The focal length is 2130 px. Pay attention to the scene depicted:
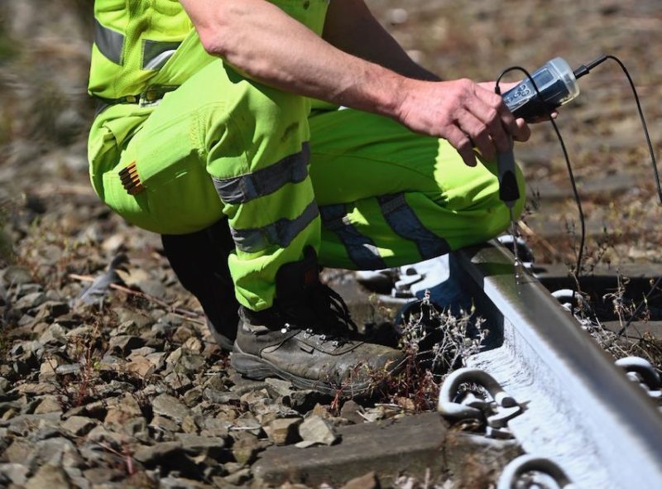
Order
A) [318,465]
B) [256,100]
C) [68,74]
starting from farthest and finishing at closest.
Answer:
[68,74] → [256,100] → [318,465]

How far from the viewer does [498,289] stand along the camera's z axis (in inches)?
235

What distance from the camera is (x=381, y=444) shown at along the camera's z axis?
4902 mm

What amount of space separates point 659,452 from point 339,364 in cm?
210

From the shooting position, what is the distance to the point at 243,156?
225 inches

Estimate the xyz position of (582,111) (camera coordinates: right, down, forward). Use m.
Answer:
(1.52, -0.81, 12.90)

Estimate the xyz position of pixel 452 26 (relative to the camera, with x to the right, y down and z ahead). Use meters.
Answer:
(1.02, -1.84, 17.91)

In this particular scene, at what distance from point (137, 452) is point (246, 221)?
3.71ft

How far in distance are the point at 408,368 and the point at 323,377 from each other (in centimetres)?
31

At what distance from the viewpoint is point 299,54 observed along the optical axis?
550cm

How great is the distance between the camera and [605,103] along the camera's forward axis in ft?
42.9

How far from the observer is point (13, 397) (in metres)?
5.92

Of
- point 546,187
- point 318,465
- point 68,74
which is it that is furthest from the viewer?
point 68,74

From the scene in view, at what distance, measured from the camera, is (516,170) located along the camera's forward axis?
6246 millimetres

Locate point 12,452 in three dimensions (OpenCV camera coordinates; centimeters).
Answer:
(-74, 49, 497)

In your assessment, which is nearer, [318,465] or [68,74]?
[318,465]

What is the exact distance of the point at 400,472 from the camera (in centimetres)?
479

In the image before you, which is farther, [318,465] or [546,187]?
[546,187]

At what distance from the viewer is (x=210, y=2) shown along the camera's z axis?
221 inches

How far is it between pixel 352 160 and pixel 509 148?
1.27 metres

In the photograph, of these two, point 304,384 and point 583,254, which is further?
point 583,254

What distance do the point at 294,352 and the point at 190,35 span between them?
0.98 m

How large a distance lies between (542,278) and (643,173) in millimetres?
2998
